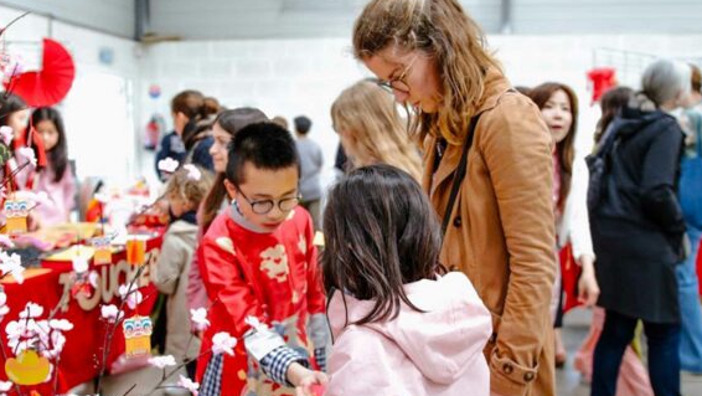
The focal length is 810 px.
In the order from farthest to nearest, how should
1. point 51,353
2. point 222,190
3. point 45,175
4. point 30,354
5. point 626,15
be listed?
point 626,15, point 45,175, point 222,190, point 51,353, point 30,354

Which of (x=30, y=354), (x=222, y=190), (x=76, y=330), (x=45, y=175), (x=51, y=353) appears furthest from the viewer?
(x=45, y=175)

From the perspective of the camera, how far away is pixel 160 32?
8.43 metres

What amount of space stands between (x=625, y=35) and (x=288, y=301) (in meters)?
6.58

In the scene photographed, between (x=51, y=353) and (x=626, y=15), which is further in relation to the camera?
(x=626, y=15)

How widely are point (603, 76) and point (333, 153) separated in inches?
117

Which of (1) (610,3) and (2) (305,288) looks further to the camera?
(1) (610,3)

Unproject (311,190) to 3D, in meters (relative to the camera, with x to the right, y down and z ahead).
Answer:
(-0.34, -0.06, 7.01)

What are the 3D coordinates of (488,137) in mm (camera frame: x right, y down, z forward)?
(235, -104, 1404)

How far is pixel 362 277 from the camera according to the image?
1.24 metres

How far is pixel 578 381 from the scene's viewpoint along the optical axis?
4.06m

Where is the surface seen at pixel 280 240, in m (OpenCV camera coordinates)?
(-0.16, 0.10, 1.85)

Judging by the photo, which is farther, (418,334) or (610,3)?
(610,3)

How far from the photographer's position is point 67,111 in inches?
268

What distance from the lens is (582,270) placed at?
10.1ft

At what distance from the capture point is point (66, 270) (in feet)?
9.89

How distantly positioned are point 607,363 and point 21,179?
114 inches

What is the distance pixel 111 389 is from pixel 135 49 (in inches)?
205

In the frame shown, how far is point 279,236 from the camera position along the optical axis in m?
1.85

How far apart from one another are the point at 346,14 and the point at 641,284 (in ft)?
18.7

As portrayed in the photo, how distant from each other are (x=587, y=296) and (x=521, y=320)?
5.75 ft

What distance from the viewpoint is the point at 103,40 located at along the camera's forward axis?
755 cm

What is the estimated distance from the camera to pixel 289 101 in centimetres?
806
